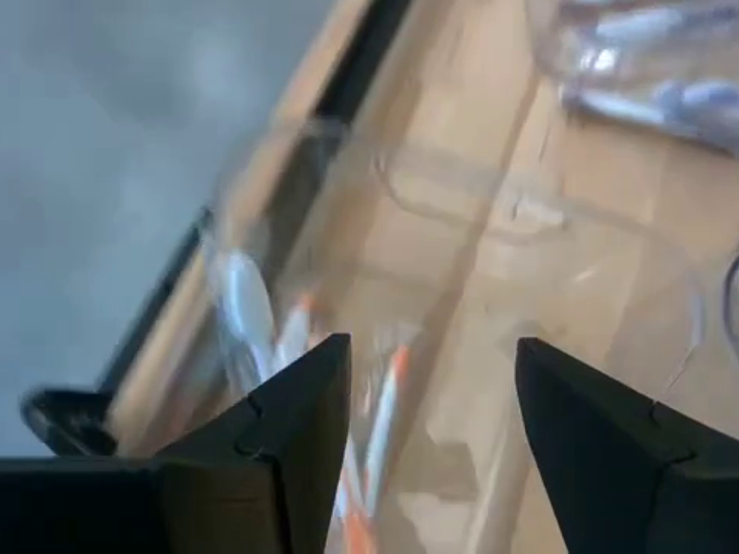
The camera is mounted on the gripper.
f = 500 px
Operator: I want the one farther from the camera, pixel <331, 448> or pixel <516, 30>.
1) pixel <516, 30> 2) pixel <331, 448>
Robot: 1
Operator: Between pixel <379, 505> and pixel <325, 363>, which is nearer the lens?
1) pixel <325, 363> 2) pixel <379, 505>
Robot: 1
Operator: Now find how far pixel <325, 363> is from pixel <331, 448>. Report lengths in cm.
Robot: 1.5cm.
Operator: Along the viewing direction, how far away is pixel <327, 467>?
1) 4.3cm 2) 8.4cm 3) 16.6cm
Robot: 2
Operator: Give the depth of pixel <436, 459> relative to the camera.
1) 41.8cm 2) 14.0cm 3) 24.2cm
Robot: 3
